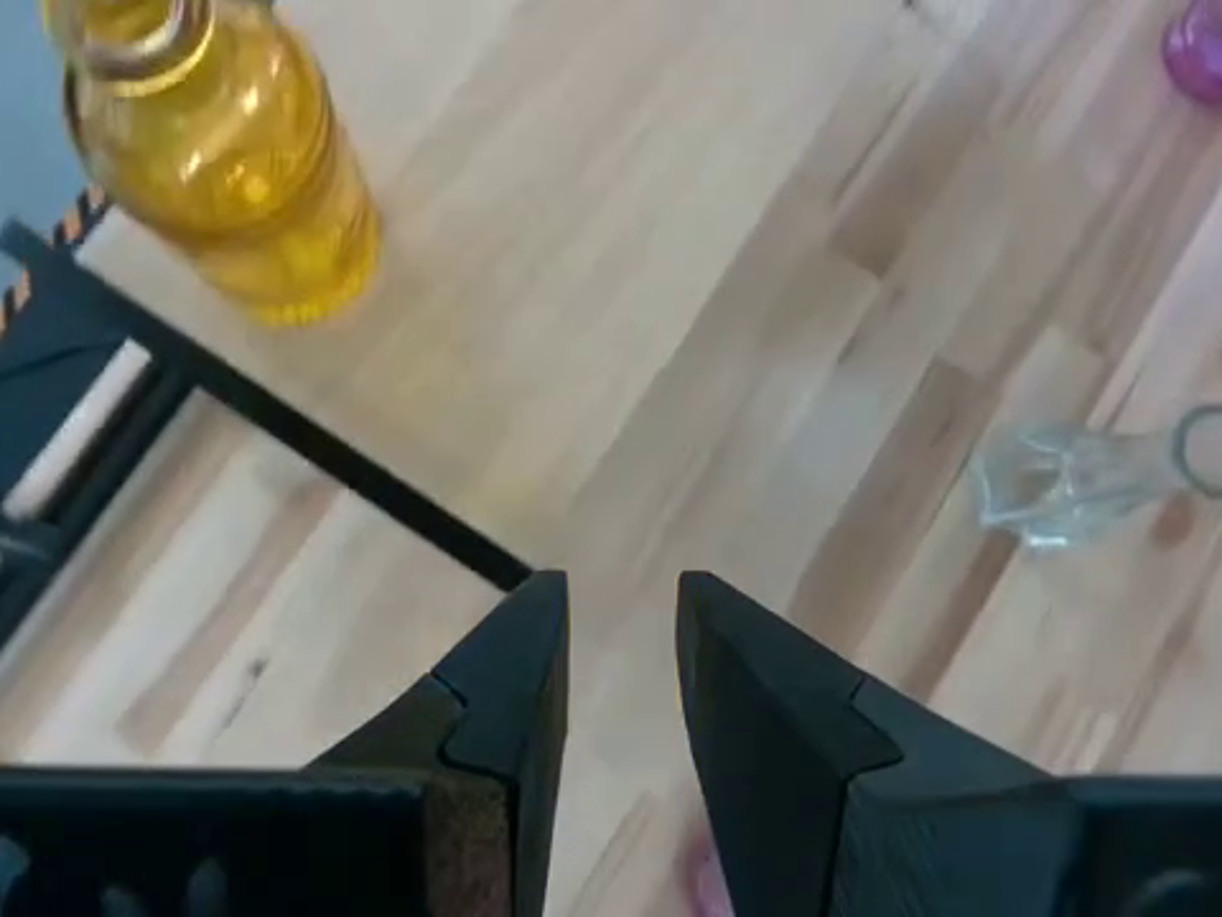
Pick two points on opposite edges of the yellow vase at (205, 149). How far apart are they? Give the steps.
Real size ≈ 6.0 cm
Opposite edges: (105, 190), (329, 100)
Apparent size = √((329 - 105)² + (190 - 100)²) = 241 px
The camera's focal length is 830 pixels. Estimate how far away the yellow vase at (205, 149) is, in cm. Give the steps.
Distance from the camera = focal length · real size / apparent size = 830 · 6.0 / 241 = 20.7 cm
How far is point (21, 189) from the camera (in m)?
1.33
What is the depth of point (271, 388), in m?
0.29
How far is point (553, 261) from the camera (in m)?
0.29
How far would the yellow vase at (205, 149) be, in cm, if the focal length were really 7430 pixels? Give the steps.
Distance from the camera = focal length · real size / apparent size = 7430 · 6.0 / 241 = 185.0 cm
